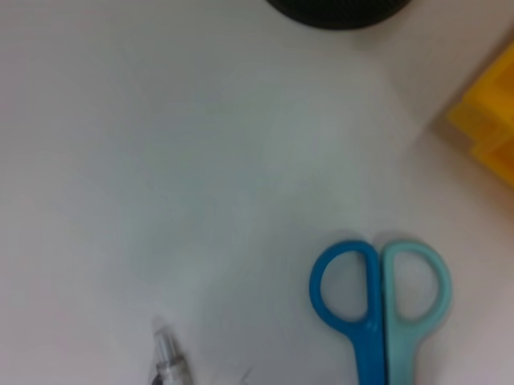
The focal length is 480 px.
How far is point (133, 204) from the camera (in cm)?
18.5
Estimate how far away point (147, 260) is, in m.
0.18
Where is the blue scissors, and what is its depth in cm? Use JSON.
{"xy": [386, 338], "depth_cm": 17.2}
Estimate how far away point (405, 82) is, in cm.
18.9
